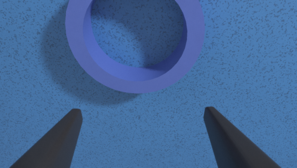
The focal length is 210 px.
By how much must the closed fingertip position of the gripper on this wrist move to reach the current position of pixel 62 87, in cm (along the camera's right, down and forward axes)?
(-8.3, -1.1, 10.5)

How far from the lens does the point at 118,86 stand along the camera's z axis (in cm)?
18.0

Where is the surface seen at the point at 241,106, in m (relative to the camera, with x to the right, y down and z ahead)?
(0.096, 0.024, 0.220)

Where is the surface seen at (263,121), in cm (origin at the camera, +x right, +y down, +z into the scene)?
(12.4, 4.1, 23.0)

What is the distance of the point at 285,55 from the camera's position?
7.35 inches

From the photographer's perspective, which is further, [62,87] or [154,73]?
[62,87]

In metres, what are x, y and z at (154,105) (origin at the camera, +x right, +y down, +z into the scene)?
(0.006, 0.022, 0.221)

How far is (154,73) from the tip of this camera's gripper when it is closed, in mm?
80

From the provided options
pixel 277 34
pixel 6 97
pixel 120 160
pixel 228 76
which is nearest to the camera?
pixel 277 34

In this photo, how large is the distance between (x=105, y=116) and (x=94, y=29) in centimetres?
9.8

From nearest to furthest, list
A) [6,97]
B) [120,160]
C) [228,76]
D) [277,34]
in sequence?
[277,34] → [228,76] → [6,97] → [120,160]

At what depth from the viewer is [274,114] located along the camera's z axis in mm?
224

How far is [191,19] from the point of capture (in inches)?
5.80

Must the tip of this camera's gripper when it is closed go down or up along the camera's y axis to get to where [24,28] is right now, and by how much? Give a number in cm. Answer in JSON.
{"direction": "up", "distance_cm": 6.1}

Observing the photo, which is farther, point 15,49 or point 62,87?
point 62,87

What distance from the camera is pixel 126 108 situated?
0.735ft

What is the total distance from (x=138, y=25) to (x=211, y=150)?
0.575 feet

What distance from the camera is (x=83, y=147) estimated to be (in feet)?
0.852

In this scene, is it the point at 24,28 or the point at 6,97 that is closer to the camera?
the point at 24,28

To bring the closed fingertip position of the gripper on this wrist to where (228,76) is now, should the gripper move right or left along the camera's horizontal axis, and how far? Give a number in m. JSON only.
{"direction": "right", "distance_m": 0.078}

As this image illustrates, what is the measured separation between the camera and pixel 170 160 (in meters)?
0.269

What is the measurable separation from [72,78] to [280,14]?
188 mm

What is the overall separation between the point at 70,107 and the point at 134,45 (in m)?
0.101

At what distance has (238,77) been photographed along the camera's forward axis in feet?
0.657

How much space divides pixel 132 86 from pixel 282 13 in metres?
0.132

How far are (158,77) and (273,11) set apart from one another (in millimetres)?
103

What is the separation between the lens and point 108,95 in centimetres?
21.5
